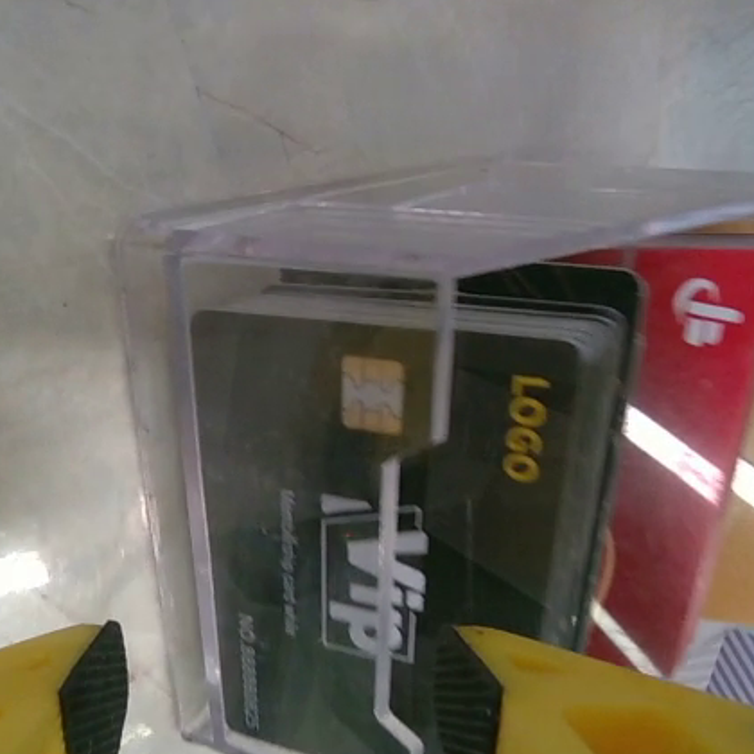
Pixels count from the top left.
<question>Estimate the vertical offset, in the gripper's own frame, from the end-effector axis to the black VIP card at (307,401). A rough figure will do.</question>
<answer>Go 3 cm up.</answer>
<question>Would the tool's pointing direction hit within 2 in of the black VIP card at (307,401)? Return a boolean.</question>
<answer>true</answer>
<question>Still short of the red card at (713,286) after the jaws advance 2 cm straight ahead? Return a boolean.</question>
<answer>true</answer>
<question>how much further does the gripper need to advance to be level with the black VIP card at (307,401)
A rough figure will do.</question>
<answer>2 cm in the pointing direction.</answer>
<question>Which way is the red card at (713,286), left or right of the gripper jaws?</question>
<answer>Easy: right.</answer>
